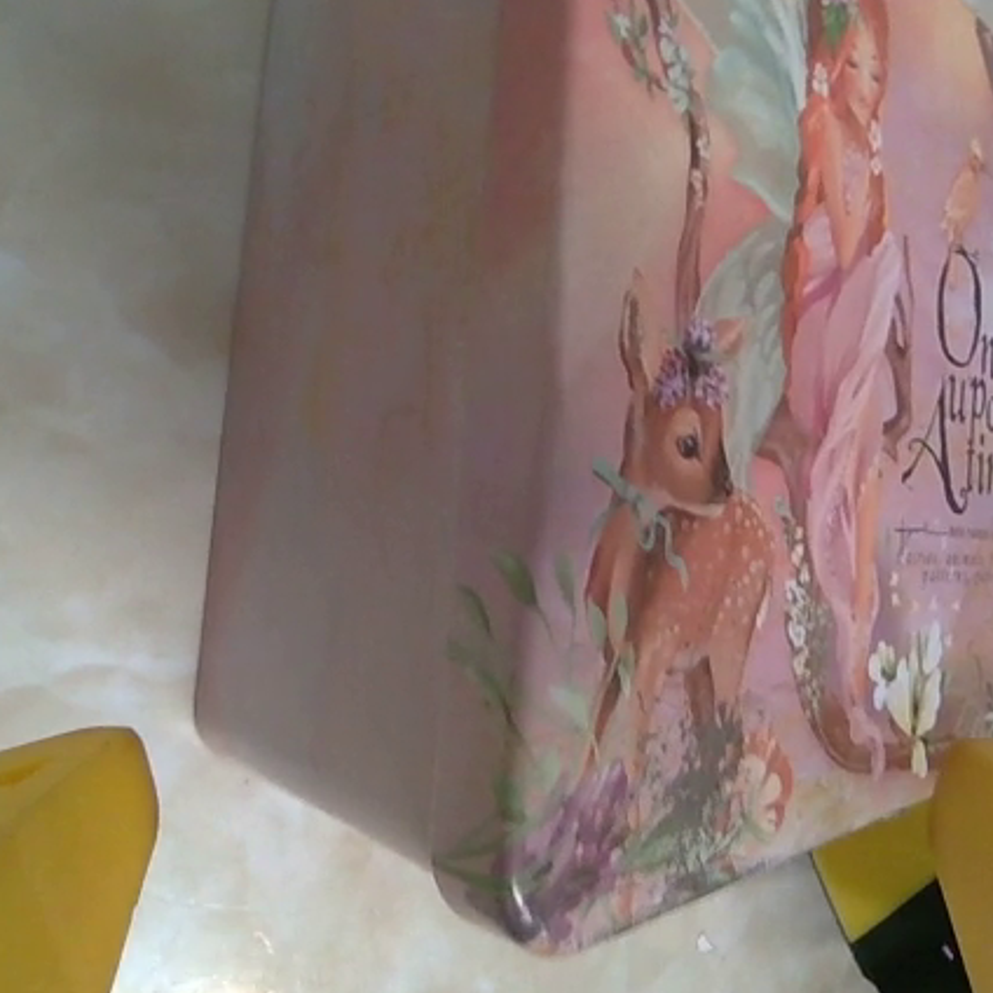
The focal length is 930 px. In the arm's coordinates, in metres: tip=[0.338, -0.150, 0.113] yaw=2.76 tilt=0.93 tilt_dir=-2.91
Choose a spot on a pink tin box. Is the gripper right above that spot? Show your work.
Pink tin box: pixel (652, 490)
Going straight down, the gripper lands at: (125, 650)
Error right in the picture ≈ 0.034 m
Error up in the picture ≈ 0.029 m
Picture right, in the arm's axes = (cos(yaw), sin(yaw)) = (cos(2.76), sin(2.76)) = (-0.928, 0.372)
Picture up, in the arm's axes = (-sin(yaw), cos(yaw)) = (-0.372, -0.928)
Move = error right × picture right + error up × picture up = 0.034 × (-0.928, 0.372) + 0.029 × (-0.372, -0.928) = (-0.042, -0.014) m
Target = tip + move = (0.338, -0.150) + (-0.042, -0.014) = (0.296, -0.164) m
Length of the move = √((-0.042)² + (-0.014)²) = 0.044 m
Lined up (within 0.02 m)? 0.044 ≥ 0.02, so no
